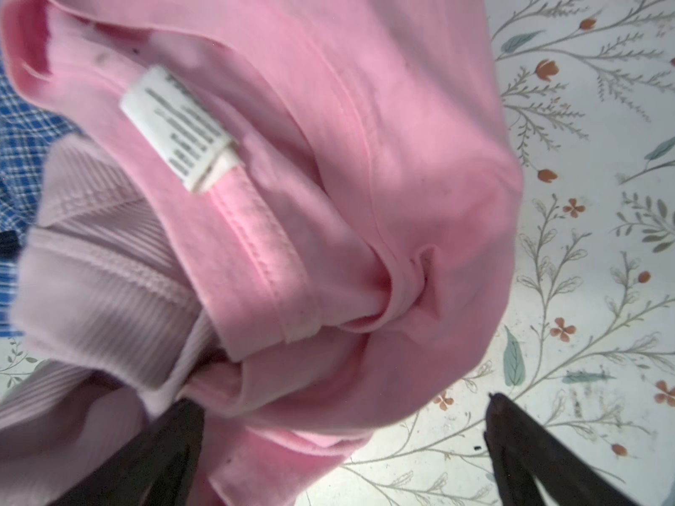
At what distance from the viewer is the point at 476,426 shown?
7.15 inches

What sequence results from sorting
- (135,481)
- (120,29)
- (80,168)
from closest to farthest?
(135,481) < (80,168) < (120,29)

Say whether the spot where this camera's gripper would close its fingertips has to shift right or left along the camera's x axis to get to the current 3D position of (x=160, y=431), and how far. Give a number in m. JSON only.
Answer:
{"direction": "left", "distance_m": 0.048}

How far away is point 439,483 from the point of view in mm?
183

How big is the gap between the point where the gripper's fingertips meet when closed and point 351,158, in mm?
81

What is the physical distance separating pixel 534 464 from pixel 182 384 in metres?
0.095

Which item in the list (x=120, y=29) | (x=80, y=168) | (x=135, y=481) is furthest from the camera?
(x=120, y=29)

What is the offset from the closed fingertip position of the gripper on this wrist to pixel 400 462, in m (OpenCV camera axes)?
(0.039, 0.081, 0.094)

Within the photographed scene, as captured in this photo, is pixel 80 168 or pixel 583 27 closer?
pixel 80 168

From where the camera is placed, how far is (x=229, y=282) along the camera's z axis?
6.7 centimetres

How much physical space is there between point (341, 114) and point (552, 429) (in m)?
0.212

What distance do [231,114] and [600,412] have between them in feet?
0.802

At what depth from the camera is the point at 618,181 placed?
178 millimetres

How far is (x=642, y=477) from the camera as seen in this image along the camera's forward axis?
0.160 meters

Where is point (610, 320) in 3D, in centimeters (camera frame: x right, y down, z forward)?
(17.1, 4.0, 17.2)

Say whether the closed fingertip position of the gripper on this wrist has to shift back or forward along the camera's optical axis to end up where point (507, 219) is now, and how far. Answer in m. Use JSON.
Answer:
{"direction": "forward", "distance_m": 0.022}

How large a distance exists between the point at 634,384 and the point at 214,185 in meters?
0.247

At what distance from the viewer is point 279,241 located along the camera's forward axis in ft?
0.229

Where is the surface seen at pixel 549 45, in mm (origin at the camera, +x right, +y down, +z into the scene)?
(154, -141, 197)

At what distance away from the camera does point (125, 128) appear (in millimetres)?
75

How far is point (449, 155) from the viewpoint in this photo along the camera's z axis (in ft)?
0.362

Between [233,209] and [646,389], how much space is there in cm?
24.6

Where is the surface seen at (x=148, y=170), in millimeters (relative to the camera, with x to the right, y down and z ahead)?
(-46, -19, 71)

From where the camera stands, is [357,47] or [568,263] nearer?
[357,47]

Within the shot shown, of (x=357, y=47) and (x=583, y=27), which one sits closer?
(x=357, y=47)

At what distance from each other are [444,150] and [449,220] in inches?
1.11

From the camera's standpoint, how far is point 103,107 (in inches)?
3.16
